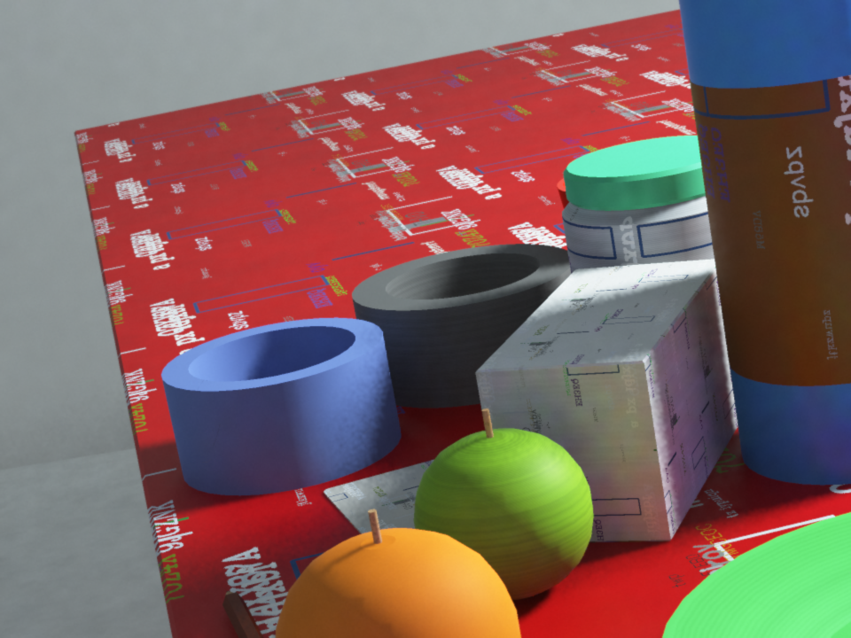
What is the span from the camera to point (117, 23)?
132.35 inches

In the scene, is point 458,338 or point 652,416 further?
point 458,338

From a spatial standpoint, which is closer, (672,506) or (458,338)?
(672,506)

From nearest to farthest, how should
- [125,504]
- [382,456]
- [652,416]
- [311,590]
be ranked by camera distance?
[311,590], [652,416], [382,456], [125,504]

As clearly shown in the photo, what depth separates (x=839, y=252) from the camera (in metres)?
0.745

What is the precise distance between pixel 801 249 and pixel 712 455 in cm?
10.3

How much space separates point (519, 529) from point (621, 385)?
76mm

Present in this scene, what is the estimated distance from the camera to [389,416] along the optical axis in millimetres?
900

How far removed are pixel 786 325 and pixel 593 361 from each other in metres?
0.078

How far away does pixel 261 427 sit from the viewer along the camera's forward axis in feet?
2.837

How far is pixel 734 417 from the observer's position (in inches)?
33.29

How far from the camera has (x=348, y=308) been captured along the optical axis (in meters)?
1.151

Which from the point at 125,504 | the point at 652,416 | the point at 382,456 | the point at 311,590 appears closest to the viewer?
the point at 311,590

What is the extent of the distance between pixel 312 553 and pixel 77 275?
9.001 ft

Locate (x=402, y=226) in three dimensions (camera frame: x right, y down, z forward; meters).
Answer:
(-0.015, -0.061, 1.331)

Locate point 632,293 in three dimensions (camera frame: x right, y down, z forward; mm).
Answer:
(83, -10, 816)

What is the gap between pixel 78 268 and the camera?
11.404ft

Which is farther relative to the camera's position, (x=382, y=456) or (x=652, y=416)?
(x=382, y=456)

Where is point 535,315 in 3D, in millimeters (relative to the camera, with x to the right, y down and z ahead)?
(44, -1, 809)

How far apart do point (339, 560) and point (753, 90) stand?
0.823ft

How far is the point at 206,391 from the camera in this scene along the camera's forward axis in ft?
2.846

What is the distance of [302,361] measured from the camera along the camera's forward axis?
0.947 m

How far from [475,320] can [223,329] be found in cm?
26.2
